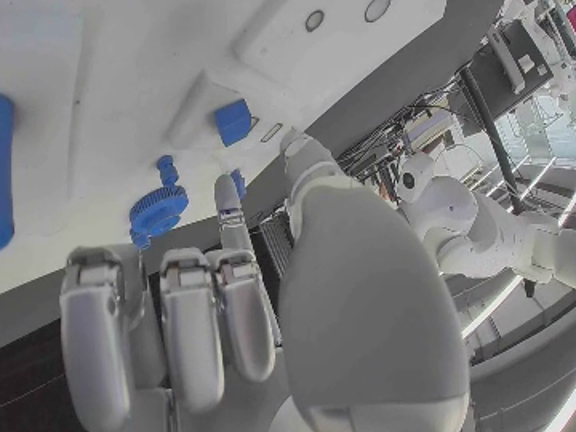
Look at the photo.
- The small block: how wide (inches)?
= 0.9
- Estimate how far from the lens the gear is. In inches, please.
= 7.1
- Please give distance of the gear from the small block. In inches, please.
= 4.7
